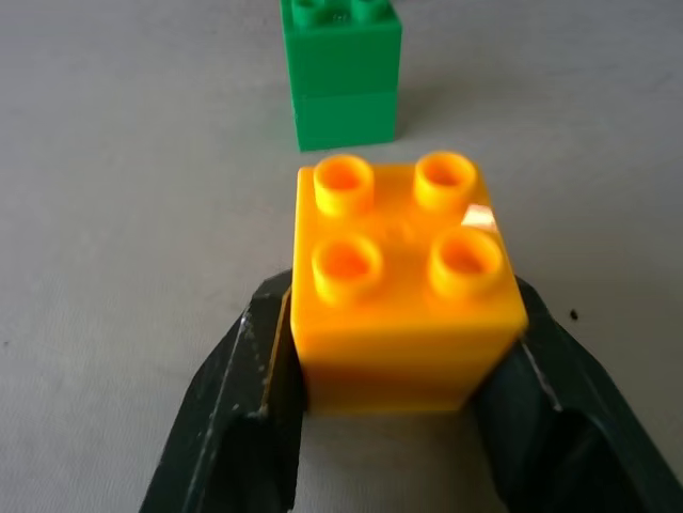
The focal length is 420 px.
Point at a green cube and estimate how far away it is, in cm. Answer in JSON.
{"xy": [342, 75], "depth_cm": 11.7}
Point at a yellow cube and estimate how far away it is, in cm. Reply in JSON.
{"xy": [400, 289], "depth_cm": 6.4}
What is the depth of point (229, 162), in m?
0.134
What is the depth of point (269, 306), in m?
0.075
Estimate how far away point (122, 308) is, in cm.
10.3
